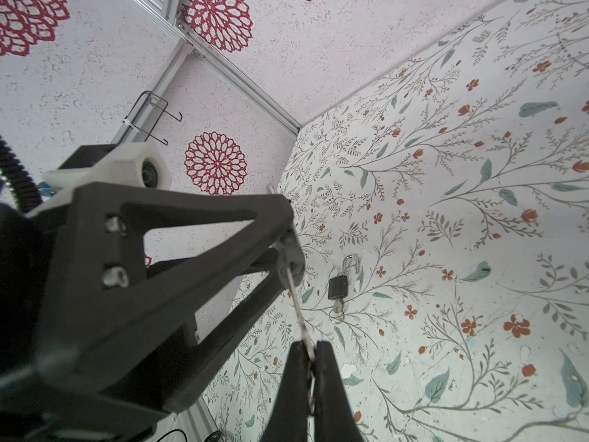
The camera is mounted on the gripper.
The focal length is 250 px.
<question>How far into the scene is the spot at x=501, y=86, counting from the camera?</question>
<answer>28.5 cm</answer>
<question>How far into the scene is the padlock at x=338, y=288, counting from the camera?</question>
<answer>35.1 cm</answer>
<question>How far into the scene is the spot at x=151, y=71, counting from the camera?</question>
<answer>63.4 cm</answer>
<question>How far into the scene is the spot at x=197, y=410, counting from the camera?</question>
<answer>55.1 cm</answer>
